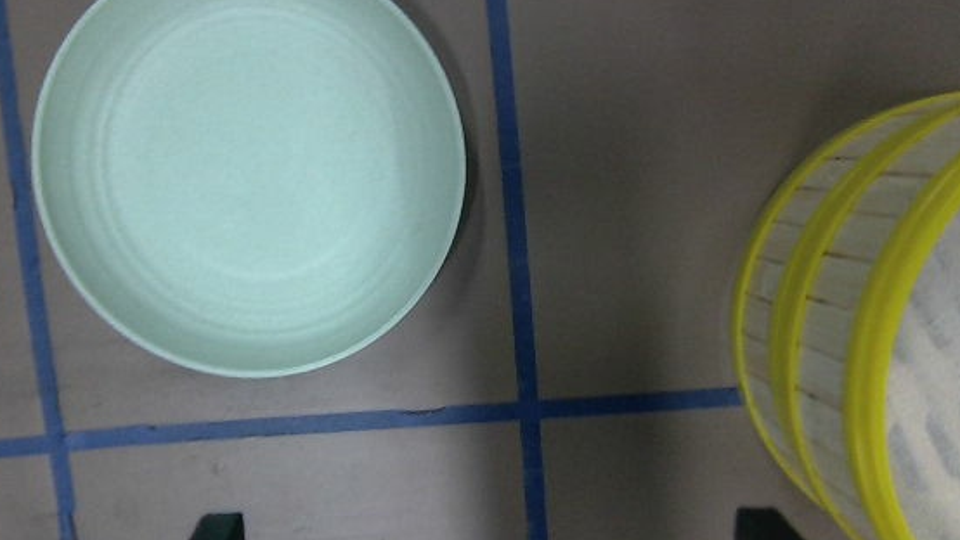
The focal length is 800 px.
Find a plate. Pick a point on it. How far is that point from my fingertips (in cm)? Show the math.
Where the fingertips would meet: at (484, 529), depth ≈ 16.0 cm
Plate: at (250, 135), depth ≈ 39.0 cm
Ahead = object depth - fingertip depth = 39.0 - 16.0 = 23.0 cm
Right of the fingertips ≈ -9.7 cm
Down from the fingertips ≈ -10.8 cm
Total distance = √(ahead² + right² + down²) = √(23.0² + (-9.7)² + (-10.8)²) = 27.2 cm
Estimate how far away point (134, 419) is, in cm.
40.9
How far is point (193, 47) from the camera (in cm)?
38.6
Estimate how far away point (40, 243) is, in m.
0.401
